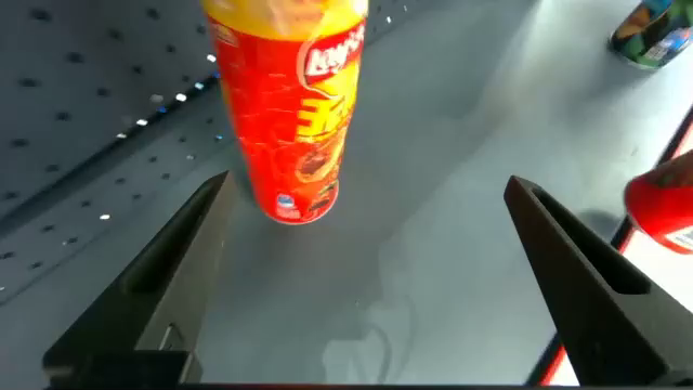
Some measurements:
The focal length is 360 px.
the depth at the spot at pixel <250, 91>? 6.5 inches
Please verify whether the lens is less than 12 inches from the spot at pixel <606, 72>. no
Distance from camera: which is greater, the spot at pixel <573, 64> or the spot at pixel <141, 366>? the spot at pixel <573, 64>
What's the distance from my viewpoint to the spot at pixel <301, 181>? 8.9 inches
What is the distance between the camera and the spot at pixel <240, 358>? 9.7 inches
